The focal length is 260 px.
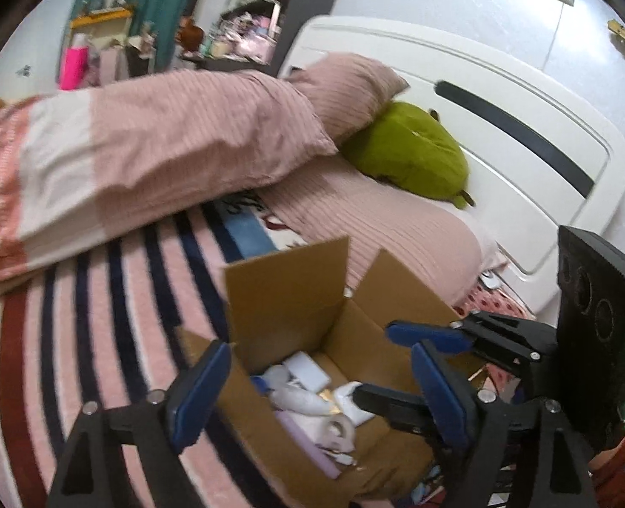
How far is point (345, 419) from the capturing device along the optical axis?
242 mm

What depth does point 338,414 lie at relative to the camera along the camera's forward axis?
0.247 m

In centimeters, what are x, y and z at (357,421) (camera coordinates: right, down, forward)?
(5.0, 18.9, 25.0)

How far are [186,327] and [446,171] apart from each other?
590 millimetres

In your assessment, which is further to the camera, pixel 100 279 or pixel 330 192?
pixel 330 192

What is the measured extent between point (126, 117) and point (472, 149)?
0.794 meters

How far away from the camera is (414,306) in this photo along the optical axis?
0.223 metres

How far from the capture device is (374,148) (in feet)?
1.864

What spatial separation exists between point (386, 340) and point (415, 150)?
45.5 cm

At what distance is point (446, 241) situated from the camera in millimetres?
438

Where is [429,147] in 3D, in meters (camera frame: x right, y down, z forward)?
(0.263, -0.248, 0.519)

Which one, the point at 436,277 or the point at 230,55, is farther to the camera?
the point at 230,55

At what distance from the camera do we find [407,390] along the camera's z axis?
0.238 metres

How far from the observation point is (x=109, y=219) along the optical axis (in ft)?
1.048

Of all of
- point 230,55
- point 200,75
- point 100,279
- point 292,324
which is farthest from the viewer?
point 230,55

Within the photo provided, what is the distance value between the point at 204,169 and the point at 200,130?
0.068m

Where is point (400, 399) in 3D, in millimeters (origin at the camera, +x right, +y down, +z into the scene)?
(43, 72, 110)

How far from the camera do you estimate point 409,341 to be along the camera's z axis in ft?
0.524

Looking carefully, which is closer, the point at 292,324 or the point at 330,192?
the point at 292,324

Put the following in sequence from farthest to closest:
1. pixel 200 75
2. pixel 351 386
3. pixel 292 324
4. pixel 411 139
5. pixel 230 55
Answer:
1. pixel 230 55
2. pixel 411 139
3. pixel 200 75
4. pixel 351 386
5. pixel 292 324

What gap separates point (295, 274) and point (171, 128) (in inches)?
13.69

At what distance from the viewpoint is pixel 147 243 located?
391mm

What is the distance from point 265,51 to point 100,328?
1458 mm
